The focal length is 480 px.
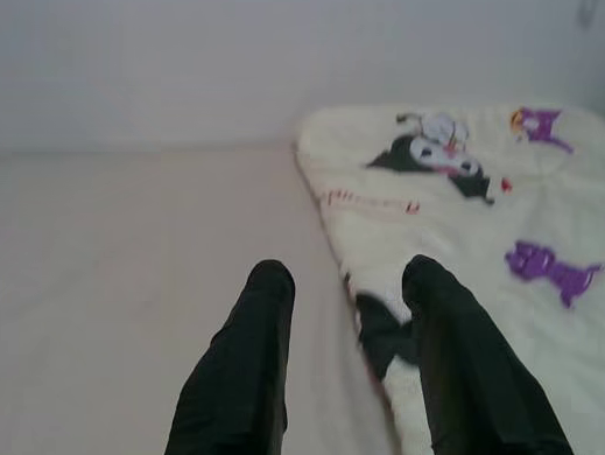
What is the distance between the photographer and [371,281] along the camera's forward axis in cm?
56.6

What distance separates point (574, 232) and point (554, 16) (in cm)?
44.7

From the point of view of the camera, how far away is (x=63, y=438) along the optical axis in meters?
0.471

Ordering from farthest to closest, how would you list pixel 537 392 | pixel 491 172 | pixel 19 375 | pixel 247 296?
pixel 491 172 → pixel 19 375 → pixel 247 296 → pixel 537 392

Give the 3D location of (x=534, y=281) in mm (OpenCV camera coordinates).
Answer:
(279, 65, 569)

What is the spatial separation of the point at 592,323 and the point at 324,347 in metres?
0.298

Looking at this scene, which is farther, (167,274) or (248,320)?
(167,274)

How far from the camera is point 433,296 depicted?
8.7cm

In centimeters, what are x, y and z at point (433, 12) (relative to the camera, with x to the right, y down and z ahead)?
(23.0, -37.9, 81.5)

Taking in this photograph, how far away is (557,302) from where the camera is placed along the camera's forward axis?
543 mm

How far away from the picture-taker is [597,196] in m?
0.721

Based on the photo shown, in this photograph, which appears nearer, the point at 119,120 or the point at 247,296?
the point at 247,296

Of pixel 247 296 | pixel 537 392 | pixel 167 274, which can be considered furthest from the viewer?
pixel 167 274

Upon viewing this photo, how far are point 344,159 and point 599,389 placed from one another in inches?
18.55

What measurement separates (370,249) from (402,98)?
1.352 feet

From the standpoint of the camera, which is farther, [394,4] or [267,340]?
[394,4]

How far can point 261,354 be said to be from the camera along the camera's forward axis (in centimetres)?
7.3

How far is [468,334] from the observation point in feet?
0.251

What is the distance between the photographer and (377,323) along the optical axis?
52.2 centimetres

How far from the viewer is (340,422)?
1.568 ft

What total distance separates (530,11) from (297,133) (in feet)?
1.566

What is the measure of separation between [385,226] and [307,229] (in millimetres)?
130

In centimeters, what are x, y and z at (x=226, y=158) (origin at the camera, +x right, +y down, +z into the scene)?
(-14.0, -12.8, 87.7)
